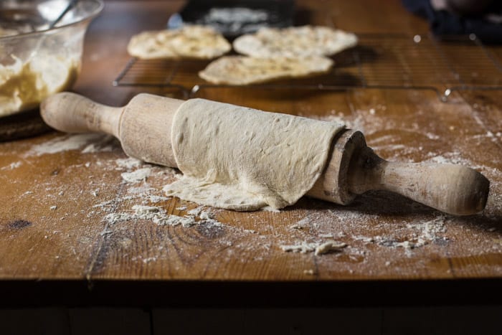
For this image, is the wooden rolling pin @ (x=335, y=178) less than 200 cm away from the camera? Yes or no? yes
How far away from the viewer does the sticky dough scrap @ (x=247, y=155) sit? approximately 75.0 cm
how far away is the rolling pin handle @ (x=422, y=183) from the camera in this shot approximately 70.8 cm
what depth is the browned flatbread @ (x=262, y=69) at approximately 103.0 cm
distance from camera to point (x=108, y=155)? approximately 85.8 cm
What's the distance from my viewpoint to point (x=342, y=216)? approximately 73.8 cm
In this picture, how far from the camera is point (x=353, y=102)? approximately 99.7 cm
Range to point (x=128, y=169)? approximately 82.6 cm
